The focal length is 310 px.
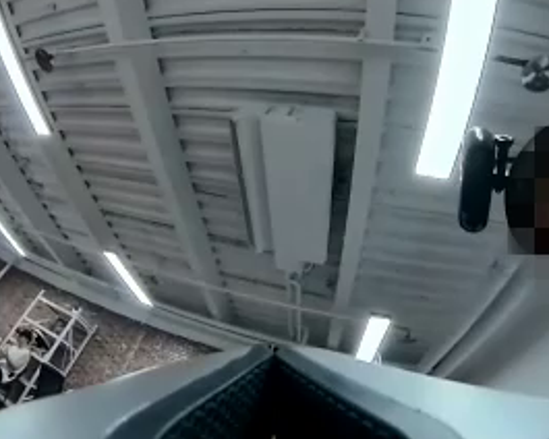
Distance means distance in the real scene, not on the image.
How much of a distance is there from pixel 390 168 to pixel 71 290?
5575 millimetres

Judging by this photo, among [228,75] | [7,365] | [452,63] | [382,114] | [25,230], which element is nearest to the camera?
[452,63]

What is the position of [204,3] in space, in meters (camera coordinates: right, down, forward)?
(-0.472, -1.448, 1.776)

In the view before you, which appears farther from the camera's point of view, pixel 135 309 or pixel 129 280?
pixel 135 309

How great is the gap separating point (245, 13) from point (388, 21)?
3.089ft

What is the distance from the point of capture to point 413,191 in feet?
7.718

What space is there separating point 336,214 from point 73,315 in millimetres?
4237

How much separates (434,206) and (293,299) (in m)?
1.881

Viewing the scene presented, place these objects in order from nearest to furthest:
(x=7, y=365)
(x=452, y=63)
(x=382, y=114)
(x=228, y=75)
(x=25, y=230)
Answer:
(x=452, y=63) → (x=382, y=114) → (x=228, y=75) → (x=7, y=365) → (x=25, y=230)

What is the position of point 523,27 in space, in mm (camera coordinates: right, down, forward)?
(1445, -1078, 1320)

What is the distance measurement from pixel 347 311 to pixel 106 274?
14.104 ft

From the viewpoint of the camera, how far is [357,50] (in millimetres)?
1745

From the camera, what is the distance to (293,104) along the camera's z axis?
211.7 cm

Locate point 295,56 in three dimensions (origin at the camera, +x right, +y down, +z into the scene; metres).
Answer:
(0.139, -1.072, 1.886)

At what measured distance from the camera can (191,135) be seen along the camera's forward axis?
260.2cm

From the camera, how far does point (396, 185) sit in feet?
7.742

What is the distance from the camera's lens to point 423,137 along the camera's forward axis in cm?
143.3

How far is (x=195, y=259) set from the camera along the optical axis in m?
3.441

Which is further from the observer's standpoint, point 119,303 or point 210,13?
point 119,303

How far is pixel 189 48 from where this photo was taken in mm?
2038

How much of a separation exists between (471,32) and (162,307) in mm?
4696

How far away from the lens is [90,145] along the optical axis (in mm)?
3111

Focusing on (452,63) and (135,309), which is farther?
(135,309)
